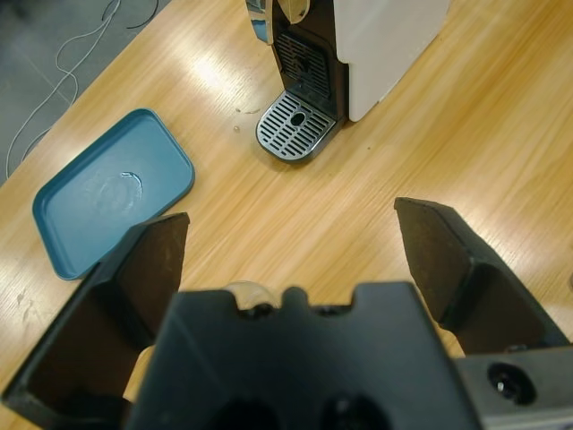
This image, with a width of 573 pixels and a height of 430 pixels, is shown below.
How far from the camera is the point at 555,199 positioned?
269mm

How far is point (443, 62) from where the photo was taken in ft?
1.079

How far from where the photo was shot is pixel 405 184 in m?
0.304

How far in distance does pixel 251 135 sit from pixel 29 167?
15.28 inches

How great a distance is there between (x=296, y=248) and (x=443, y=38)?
0.329m

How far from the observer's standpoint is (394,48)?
0.275m

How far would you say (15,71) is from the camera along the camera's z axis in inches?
69.63

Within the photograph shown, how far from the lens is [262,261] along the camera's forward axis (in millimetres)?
318

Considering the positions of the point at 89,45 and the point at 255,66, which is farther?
the point at 89,45

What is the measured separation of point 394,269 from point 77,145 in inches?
19.83

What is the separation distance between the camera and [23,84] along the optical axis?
1709 mm

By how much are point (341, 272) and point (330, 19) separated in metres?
0.229

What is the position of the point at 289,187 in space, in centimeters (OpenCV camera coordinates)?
(-0.4, -5.6, 33.2)

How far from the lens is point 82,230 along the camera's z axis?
0.378 meters

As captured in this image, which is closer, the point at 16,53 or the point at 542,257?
the point at 542,257

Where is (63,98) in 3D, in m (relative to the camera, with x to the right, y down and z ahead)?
(-1.397, -0.817, 1.582)
